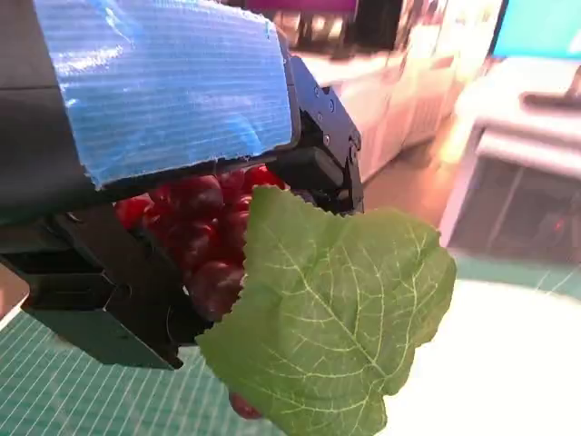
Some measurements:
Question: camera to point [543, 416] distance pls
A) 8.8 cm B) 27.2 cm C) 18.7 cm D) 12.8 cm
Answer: B)

